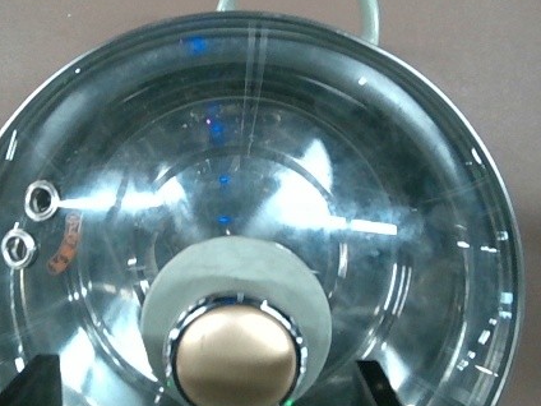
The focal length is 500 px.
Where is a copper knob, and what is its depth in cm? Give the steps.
Pixel: (237, 356)
Endpoints: (184, 331), (286, 394)
Size in pixels = sqrt((286 - 184)^2 + (394 - 331)^2) = 120 px
Physical size: about 3.6 cm
Distance = focal length * physical size / size in pixels = 500 * 3.6 / 120 = 15.0 cm
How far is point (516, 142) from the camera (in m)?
0.34
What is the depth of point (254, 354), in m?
0.15
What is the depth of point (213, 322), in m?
0.15
